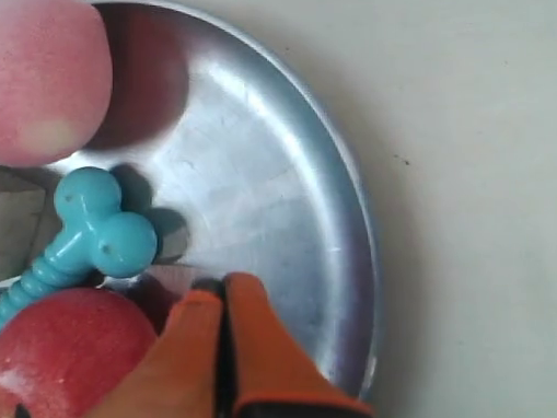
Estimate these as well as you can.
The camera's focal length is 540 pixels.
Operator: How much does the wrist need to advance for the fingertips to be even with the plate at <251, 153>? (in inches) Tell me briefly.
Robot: 5.0 in more.
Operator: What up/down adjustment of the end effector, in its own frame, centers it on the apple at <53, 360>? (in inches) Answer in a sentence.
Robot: Shift 2.6 in down.
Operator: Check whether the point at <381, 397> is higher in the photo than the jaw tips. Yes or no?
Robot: No.
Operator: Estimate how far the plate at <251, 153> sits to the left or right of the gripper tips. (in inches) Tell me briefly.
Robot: Probably 0.5 in to the right.
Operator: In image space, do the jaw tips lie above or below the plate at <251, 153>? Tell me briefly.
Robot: In the image, the jaw tips are below the plate at <251, 153>.
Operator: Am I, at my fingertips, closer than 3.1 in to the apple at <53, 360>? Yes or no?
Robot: No.
